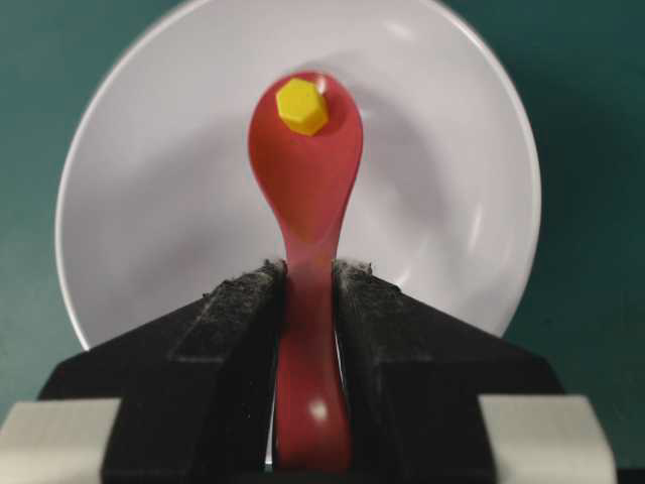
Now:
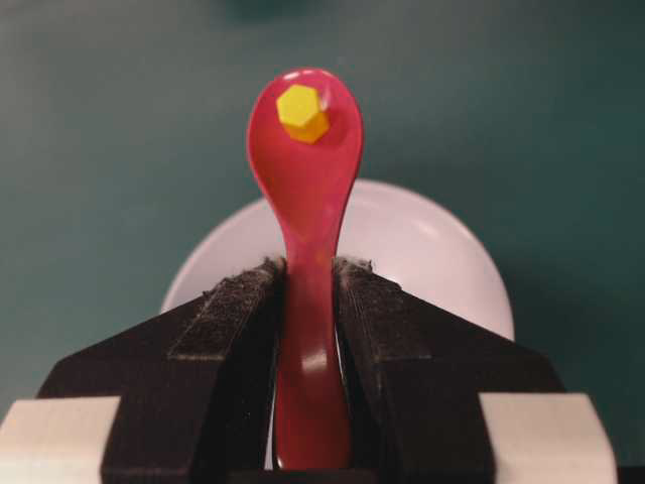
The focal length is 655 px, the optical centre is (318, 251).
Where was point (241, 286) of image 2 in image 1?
on the gripper
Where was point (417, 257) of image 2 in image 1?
[394, 71]
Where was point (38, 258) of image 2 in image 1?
out of view
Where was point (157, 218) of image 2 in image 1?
[53, 55]
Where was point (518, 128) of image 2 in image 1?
out of view
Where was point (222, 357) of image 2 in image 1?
on the gripper
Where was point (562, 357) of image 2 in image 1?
[600, 177]
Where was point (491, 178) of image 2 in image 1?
out of view
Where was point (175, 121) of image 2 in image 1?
out of view
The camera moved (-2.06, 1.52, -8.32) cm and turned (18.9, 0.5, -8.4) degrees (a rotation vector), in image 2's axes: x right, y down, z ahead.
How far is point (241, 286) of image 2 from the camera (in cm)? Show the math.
Same point in image 1: it moves with the camera, so can't triangulate
Depth ~ 12.8 cm
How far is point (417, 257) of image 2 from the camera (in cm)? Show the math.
Same point in image 1: (394, 71)
Lens distortion: small
With the camera's turn undone = (394, 71) rotated by (-18.9, -0.5, 8.4) degrees = (395, 303)
Disparity in y = 303 - 257 = 46 px
Pixels from centre = 303 - 251 = 52 px
Depth = (focal length * move down - pixels from centre * move ahead) / disparity = (655 * 1.52 - 52 * (-8.32)) / 46 = (995.6 - (-432.64)) / 46 = 1428.24 / 46 = 31.0 cm
